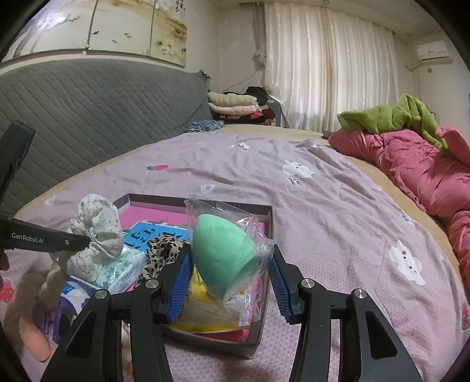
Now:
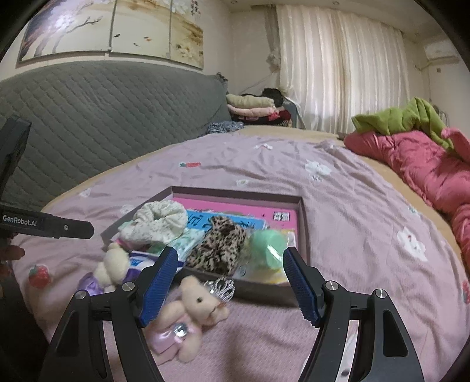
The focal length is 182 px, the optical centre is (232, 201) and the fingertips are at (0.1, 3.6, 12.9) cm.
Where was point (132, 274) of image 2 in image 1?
[62, 303]
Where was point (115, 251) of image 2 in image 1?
[55, 273]
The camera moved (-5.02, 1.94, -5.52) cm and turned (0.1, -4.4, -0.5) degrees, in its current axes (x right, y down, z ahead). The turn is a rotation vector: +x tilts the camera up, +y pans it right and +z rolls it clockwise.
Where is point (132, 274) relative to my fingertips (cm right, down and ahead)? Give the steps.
Match in image 1: (62, 303)
Lens distortion: too large to triangulate
Depth ≈ 16.2 cm
Right of the camera ≈ -10.6 cm
Down from the camera ≈ 7.8 cm
From the fingertips = (right, down, depth) - fingertips = (-10.6, 7.8, 16.2) - (0.1, 3.6, 12.9) = (-10.7, 4.2, 3.3) cm
Would closing now pinch that exact spot? no
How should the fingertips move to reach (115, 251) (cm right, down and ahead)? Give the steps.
Match in image 1: (55, 273)
Lens distortion: too large to triangulate
Depth ≈ 19.8 cm
Right of the camera ≈ -15.4 cm
Down from the camera ≈ 6.7 cm
From the fingertips = (right, down, depth) - fingertips = (-15.4, 6.7, 19.8) - (0.1, 3.6, 12.9) = (-15.5, 3.1, 6.9) cm
Would closing now pinch that exact spot? no
